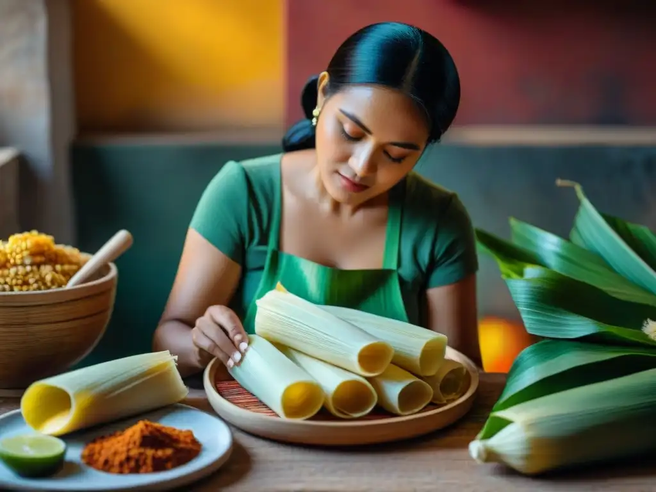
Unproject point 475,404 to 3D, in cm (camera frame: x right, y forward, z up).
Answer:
(22, 117, -24)

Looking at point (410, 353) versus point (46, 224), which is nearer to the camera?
point (410, 353)

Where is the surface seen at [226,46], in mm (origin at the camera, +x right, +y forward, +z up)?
(-290, 2238, 571)

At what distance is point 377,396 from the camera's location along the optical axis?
106 centimetres

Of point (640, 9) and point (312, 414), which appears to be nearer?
point (312, 414)

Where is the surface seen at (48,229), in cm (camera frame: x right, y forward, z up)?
(-74, 207, 4)

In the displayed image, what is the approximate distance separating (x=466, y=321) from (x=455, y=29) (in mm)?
1016

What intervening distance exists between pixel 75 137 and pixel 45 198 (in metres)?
0.21

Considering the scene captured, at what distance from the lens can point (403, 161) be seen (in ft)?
4.29

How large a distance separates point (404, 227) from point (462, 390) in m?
0.45

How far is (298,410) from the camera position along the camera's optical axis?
1036 millimetres

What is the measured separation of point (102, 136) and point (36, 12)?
365 millimetres

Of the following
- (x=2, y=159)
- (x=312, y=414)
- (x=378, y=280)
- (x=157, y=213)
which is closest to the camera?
(x=312, y=414)

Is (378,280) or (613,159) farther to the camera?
(613,159)

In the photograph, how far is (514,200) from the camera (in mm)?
2176

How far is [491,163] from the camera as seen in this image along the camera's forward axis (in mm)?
2133

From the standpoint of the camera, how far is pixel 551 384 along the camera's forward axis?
1.03 m

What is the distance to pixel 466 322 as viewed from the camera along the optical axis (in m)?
1.56

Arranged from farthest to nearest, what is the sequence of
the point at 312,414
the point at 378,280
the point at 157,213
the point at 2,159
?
the point at 157,213
the point at 2,159
the point at 378,280
the point at 312,414

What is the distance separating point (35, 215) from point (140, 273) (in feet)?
1.03

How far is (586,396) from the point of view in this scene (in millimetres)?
959

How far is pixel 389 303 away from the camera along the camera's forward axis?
148 centimetres

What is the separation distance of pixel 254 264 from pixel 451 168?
32.0 inches
